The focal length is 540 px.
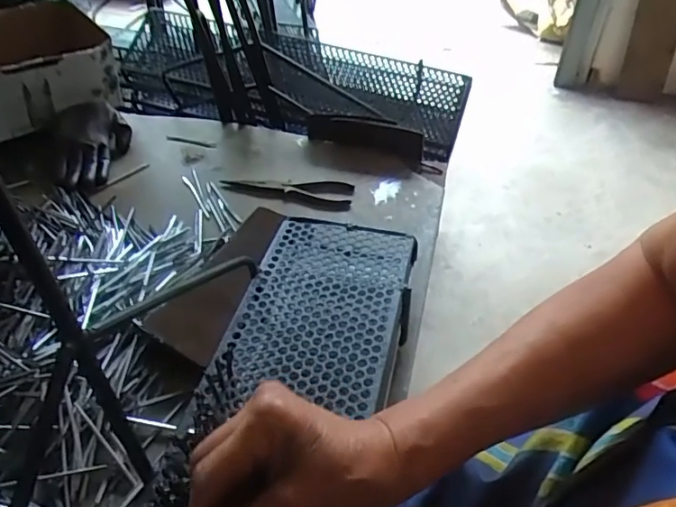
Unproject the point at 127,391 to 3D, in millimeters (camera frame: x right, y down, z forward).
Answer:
(-199, 130, 516)

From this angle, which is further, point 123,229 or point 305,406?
point 123,229

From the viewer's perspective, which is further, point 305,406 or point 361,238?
point 361,238

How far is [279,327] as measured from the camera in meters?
0.49

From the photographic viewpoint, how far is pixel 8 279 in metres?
0.56

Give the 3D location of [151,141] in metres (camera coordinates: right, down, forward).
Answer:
(-0.303, -0.183, 0.886)

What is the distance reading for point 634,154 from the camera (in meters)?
1.85

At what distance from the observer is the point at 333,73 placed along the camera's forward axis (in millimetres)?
962

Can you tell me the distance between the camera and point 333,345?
1.571 feet

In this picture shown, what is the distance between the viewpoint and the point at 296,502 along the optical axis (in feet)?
0.88

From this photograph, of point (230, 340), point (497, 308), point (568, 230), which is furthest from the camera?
point (568, 230)

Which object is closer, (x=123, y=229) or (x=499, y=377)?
(x=499, y=377)

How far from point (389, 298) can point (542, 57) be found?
95.46 inches

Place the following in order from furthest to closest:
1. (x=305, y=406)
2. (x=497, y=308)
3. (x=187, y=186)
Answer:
1. (x=497, y=308)
2. (x=187, y=186)
3. (x=305, y=406)

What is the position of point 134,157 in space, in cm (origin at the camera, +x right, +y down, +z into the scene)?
(-32.7, -15.4, 87.6)

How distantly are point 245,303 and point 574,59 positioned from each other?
2201 millimetres

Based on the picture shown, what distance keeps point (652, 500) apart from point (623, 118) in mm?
2107

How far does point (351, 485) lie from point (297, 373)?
189 millimetres

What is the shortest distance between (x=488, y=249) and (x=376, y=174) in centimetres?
75.4

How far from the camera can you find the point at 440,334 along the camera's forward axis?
1.22 meters

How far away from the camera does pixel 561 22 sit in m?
2.52

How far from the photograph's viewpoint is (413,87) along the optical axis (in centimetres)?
94.8

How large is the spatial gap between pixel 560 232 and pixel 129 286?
1.29 m
